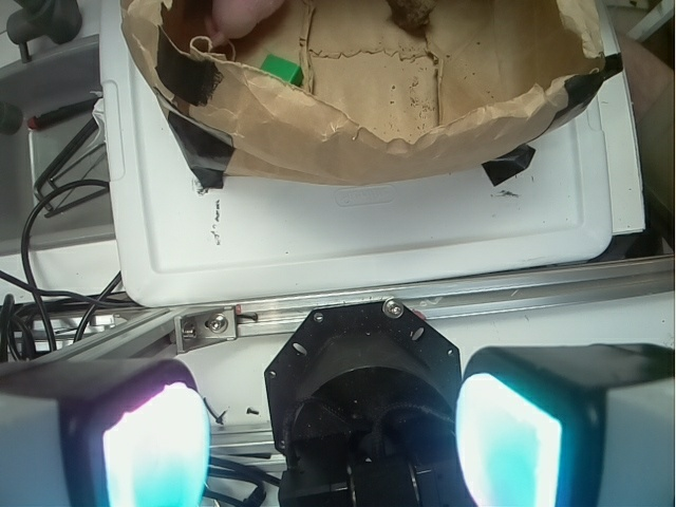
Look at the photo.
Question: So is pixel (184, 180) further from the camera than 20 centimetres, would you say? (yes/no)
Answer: yes

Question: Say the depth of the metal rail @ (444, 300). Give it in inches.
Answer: 10.6

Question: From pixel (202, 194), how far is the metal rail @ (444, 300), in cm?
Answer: 20.8

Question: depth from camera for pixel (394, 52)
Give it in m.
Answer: 0.279

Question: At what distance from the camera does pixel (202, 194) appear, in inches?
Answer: 10.9

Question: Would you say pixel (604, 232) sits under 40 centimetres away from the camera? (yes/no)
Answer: yes

